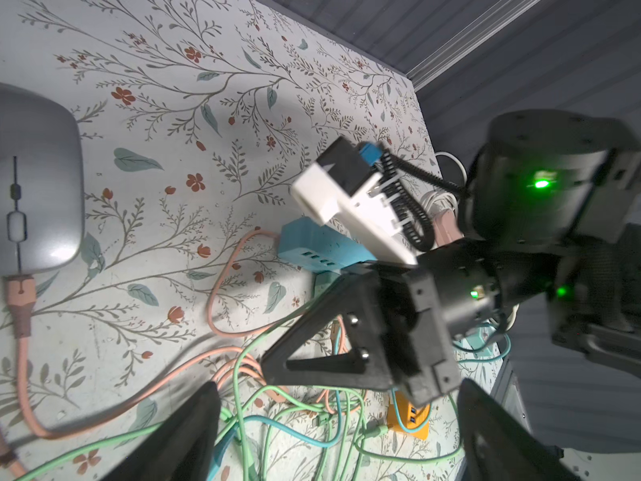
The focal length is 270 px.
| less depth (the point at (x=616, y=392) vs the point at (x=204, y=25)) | The point at (x=204, y=25). |
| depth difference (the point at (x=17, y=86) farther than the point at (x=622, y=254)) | 4.8 cm. |
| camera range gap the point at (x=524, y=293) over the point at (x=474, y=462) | 8.4 cm. |
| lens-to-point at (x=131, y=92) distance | 23.6 cm. |
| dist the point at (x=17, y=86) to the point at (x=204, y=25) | 18.1 cm. |
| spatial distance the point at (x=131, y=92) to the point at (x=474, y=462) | 31.5 cm. |
